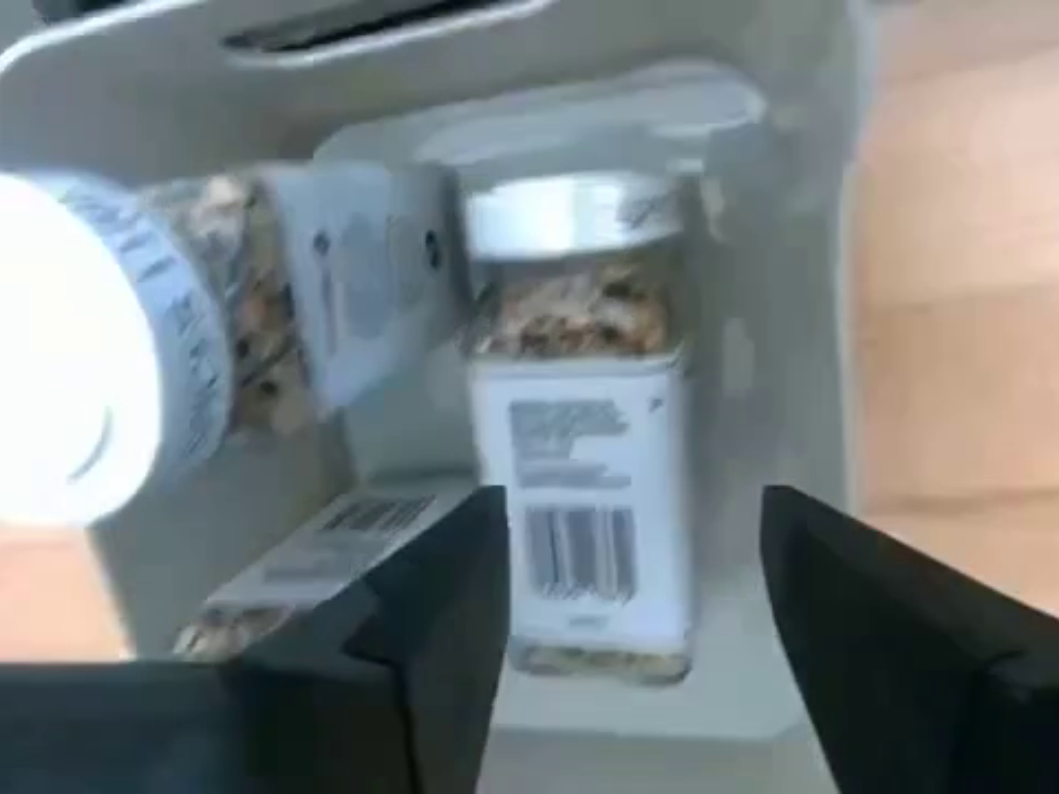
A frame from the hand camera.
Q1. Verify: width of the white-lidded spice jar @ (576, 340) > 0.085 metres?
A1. no

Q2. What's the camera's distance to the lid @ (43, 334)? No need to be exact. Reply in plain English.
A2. Somewhere near 0.08 metres.

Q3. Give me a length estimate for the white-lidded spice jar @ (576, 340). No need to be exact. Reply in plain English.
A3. 0.10 metres, roughly.

